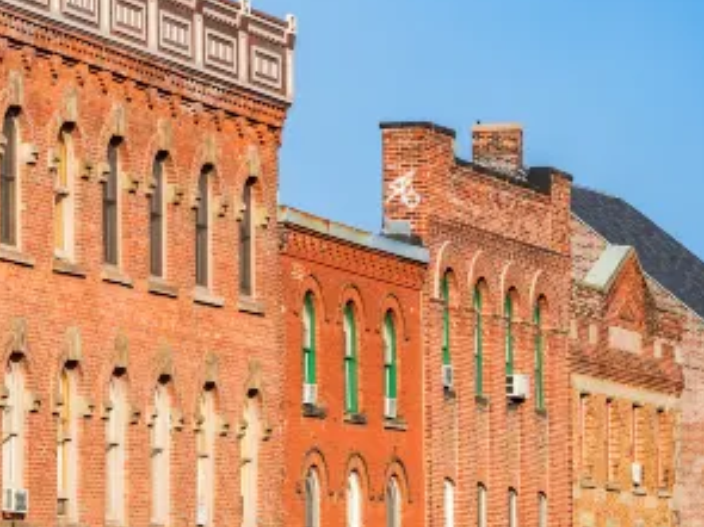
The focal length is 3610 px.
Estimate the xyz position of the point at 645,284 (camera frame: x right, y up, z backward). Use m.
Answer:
(6.26, -0.46, -77.32)

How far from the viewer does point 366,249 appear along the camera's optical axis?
61291mm

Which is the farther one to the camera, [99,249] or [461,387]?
[461,387]

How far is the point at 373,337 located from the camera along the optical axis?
61.7 m

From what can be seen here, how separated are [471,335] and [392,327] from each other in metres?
3.59

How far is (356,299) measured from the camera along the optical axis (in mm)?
61135

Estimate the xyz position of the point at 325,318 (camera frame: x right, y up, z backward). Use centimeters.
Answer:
(-44, -91, -5996)

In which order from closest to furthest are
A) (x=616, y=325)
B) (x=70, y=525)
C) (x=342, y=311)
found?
1. (x=70, y=525)
2. (x=342, y=311)
3. (x=616, y=325)

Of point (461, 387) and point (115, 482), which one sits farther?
point (461, 387)

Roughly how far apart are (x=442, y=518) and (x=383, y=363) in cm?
403

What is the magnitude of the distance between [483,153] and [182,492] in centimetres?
2112

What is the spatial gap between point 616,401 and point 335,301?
16.5 meters

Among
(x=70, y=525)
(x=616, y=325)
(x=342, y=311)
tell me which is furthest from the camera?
(x=616, y=325)

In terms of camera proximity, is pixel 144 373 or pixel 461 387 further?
pixel 461 387

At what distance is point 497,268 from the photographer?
222ft

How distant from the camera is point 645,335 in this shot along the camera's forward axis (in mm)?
77573

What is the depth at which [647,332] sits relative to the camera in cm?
7770

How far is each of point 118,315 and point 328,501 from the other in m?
8.66

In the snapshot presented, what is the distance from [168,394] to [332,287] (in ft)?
21.8

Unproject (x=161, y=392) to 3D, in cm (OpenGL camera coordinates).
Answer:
(-286, -193, -5414)

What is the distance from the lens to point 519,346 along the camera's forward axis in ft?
226

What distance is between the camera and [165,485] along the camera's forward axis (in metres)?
54.1

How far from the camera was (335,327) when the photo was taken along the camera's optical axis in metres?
60.3
